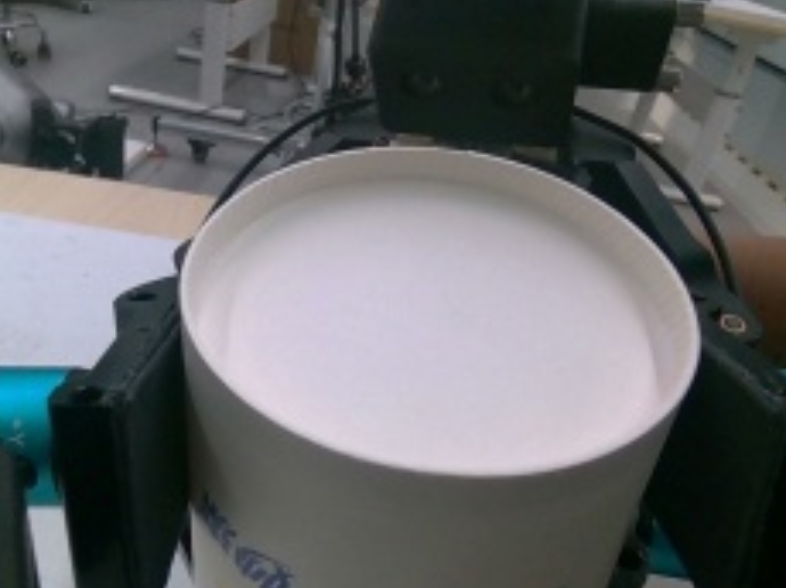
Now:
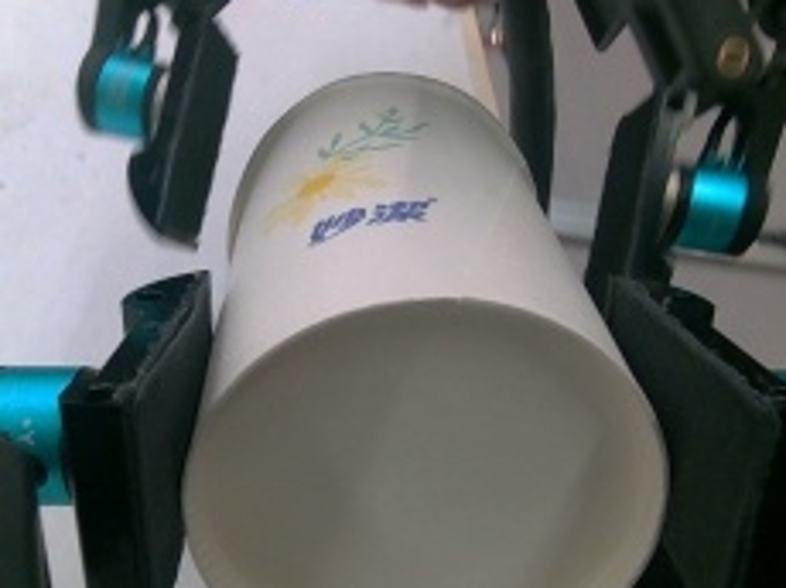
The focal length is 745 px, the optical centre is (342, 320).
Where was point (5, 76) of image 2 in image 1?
[2, 325]
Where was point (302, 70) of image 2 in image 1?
hidden
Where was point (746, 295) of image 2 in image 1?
hidden
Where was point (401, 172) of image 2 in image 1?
hidden
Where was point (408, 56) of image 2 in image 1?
hidden
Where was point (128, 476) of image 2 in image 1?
on the gripper
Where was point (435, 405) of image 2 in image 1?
out of view
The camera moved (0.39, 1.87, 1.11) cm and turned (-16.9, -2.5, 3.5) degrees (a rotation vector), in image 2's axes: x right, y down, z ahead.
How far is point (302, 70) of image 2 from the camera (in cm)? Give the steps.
In image 1: hidden, so can't triangulate
Depth by eye ≈ 36.3 cm
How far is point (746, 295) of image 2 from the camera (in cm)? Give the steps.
In image 1: hidden, so can't triangulate
Depth by eye ≈ 115.4 cm
